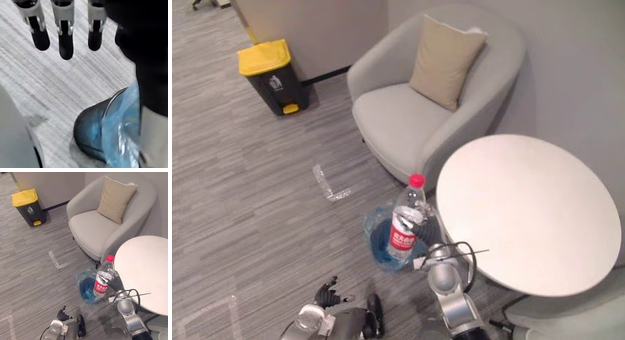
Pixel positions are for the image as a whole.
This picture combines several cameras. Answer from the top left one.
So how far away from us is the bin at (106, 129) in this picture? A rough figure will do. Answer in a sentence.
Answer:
Along the camera's viewing axis, the bin at (106, 129) is 36cm out.
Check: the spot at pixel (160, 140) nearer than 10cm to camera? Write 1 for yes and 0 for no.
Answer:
1
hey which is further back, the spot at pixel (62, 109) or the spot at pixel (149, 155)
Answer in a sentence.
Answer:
Of the pair the spot at pixel (62, 109) and the spot at pixel (149, 155), the one farther out is the spot at pixel (62, 109).
